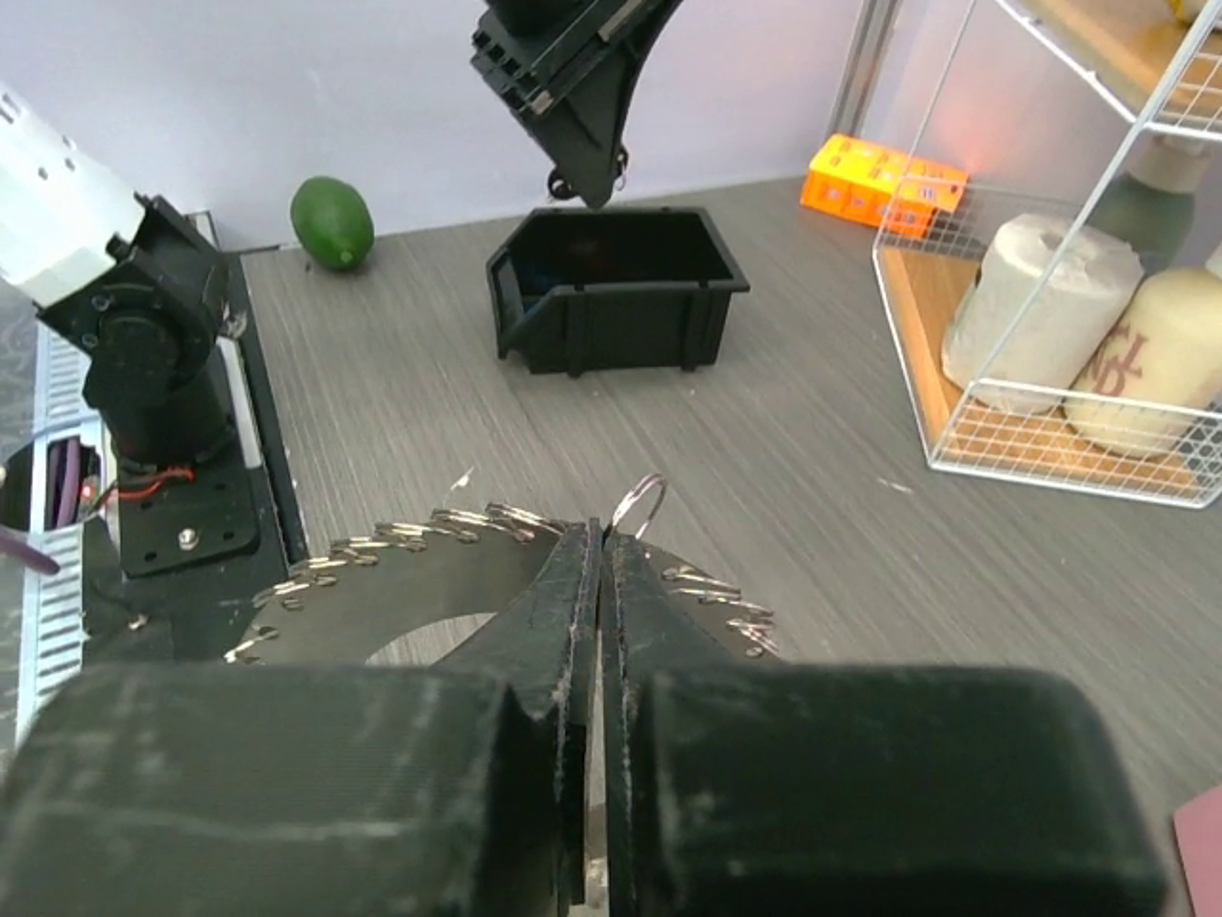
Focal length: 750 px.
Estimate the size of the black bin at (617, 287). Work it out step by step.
True span ≈ 19.3 cm
Edge pixels: (491, 292), (747, 292)
Span in pixels = 747 − 491 = 256 px
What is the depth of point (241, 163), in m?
0.654
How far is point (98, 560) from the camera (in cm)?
40.7
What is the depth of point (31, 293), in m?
0.348
